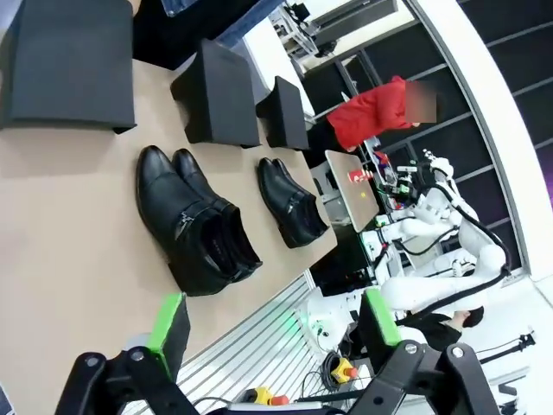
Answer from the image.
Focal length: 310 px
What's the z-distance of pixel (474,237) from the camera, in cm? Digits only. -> 96.3
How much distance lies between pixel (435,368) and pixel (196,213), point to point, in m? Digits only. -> 0.422
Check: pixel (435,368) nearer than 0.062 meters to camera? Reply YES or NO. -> NO.
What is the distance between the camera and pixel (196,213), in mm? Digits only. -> 468
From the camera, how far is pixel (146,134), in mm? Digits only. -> 551
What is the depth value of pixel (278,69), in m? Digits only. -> 1.441
